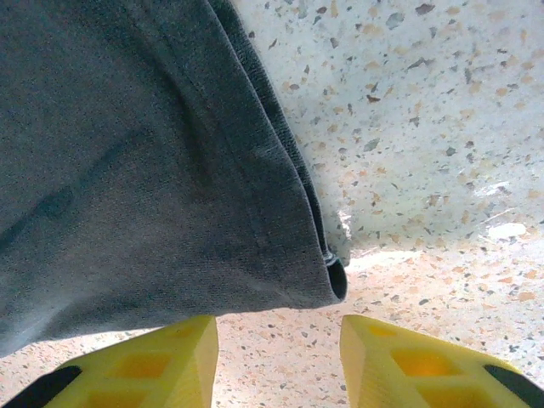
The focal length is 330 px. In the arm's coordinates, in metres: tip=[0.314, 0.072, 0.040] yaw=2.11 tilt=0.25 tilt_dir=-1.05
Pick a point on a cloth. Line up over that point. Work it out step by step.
Cloth: at (159, 204)
Going straight down, the gripper lands at: (292, 287)
Offset right in the picture: about -0.049 m
Offset up in the picture: about 0.023 m
Picture right, in the arm's axes = (cos(yaw), sin(yaw)) = (cos(2.11), sin(2.11)) = (-0.513, 0.858)
Picture up, in the arm's axes = (-sin(yaw), cos(yaw)) = (-0.858, -0.513)
Move = offset right * picture right + offset up * picture up = -0.049 * (-0.513, 0.858) + 0.023 * (-0.858, -0.513) = (0.005, -0.054) m
New position = tip + move = (0.314, 0.072) + (0.005, -0.054) = (0.319, 0.018) m
Length of the move = sqrt(0.005^2 + (-0.054)^2) = 0.054 m
Lined up already (within 0.02 m)? 0.054 >= 0.02, so no
